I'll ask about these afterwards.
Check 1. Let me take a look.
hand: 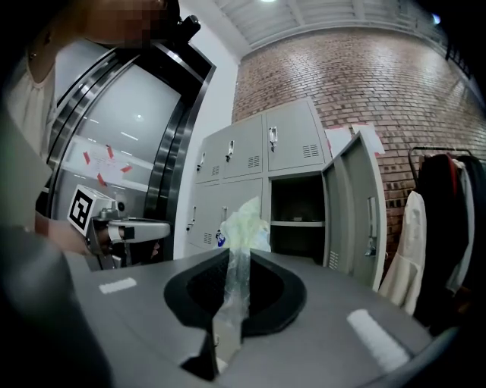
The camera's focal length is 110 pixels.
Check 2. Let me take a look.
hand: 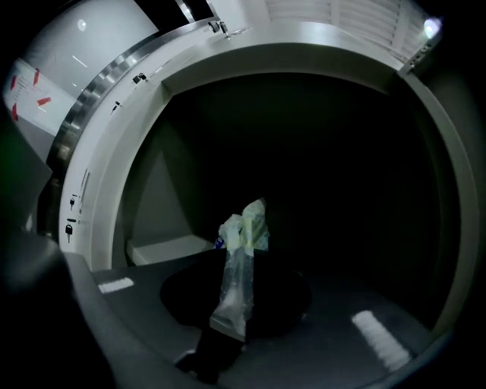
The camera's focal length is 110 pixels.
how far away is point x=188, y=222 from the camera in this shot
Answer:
221 mm
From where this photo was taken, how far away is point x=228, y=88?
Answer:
97 mm
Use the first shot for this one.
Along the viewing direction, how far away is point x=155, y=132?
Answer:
808 mm
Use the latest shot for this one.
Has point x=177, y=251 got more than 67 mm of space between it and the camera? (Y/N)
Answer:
Y
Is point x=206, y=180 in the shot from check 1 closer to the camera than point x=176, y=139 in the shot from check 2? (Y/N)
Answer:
N
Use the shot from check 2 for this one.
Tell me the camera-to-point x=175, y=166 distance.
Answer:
166 mm
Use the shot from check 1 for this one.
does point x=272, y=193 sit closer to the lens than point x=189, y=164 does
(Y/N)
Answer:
Y
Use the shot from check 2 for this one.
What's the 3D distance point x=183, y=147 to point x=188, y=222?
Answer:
149 mm
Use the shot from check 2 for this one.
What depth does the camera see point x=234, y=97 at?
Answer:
107 mm
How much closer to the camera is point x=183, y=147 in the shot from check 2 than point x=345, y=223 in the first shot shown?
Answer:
94 mm
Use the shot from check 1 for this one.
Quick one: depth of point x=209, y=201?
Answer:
730 mm
